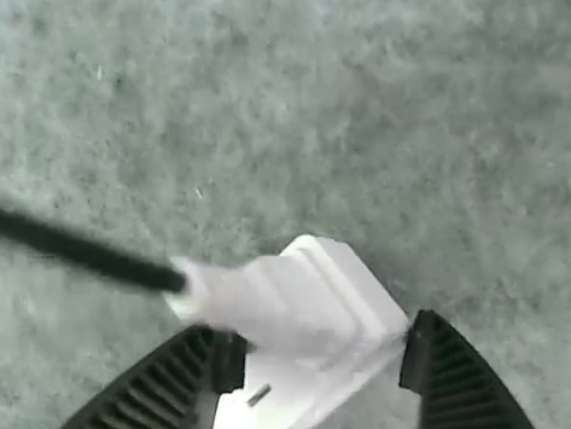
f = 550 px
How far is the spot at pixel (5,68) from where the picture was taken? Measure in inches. 6
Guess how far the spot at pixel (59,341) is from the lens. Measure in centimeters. 16
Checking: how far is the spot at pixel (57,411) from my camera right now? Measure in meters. 0.17
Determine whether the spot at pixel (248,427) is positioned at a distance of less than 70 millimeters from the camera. no
